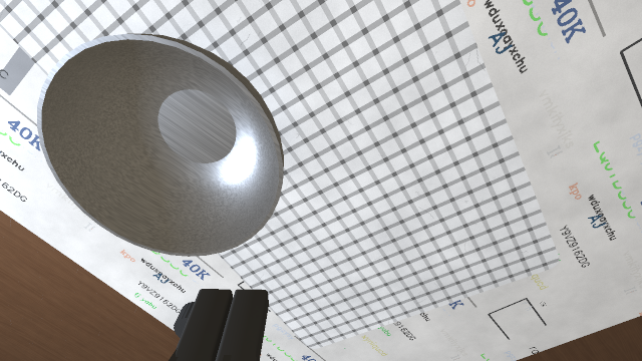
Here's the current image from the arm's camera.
**How far left or right should I steer the arm to line up with the bowl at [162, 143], in millimeters? Use a full sentence.**
The TCP must translate sideways to align with the bowl, by 116 millimetres left.

**How far left or right should I steer the arm to line up with the surface at [389, 206], in millimeters? Use a full sentence.**
The TCP must translate sideways to align with the surface at [389, 206], by 92 millimetres right.

**How far left or right should I steer the arm to line up with the surface at [334, 126], in millimeters? Use a full sentence.**
The TCP must translate sideways to align with the surface at [334, 126], by 37 millimetres right.

**tool tip to the surface at [253, 200], distance please
[millimeters] Use a full sentence.**
The gap from the gripper tips to the surface at [253, 200] is around 197 millimetres.

**How far ahead, along the approach direction, is the bowl from the gripper fingers, in millimeters? Use a full sentence.**
The approach depth from the fingertips to the bowl is about 214 millimetres.

**After going 500 millimetres forward, am I still short of the surface at [334, 126]? Answer yes or no.**
no

**How far forward must the end effector still travel before its fingertips draw even with the surface at [389, 206], in millimeters? Use a full sentence.**
Along the tool axis, the surface at [389, 206] sits beyond the tool tip by 209 millimetres.

